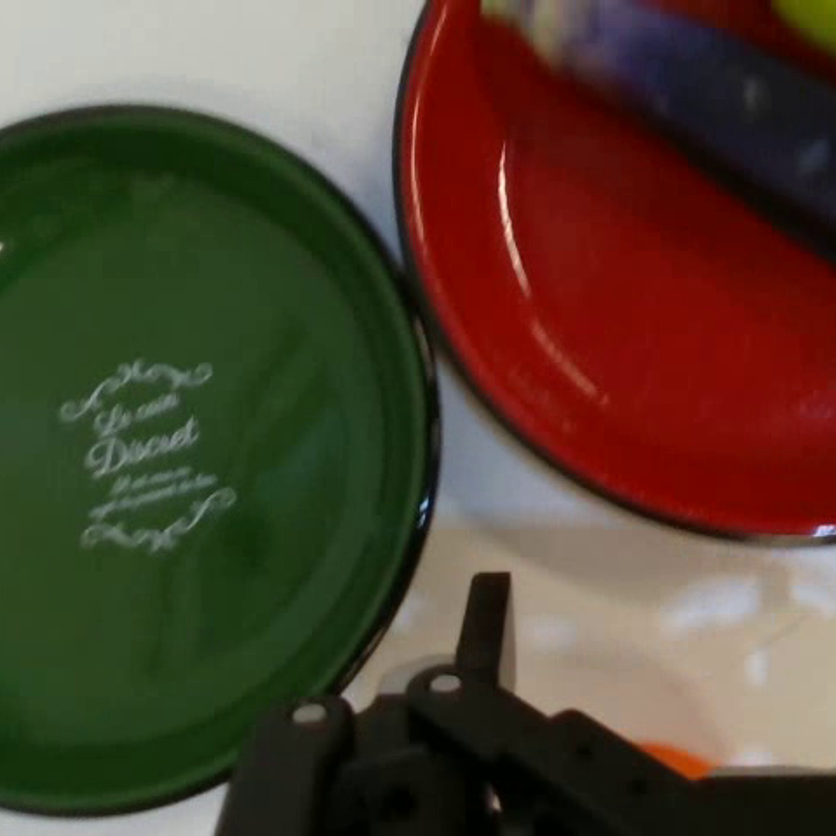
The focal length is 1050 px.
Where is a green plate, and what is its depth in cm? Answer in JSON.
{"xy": [218, 436], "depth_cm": 35.9}
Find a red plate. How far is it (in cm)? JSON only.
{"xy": [678, 356], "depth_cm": 34.7}
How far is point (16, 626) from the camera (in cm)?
35.6
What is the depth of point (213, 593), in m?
0.351
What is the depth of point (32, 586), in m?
0.357
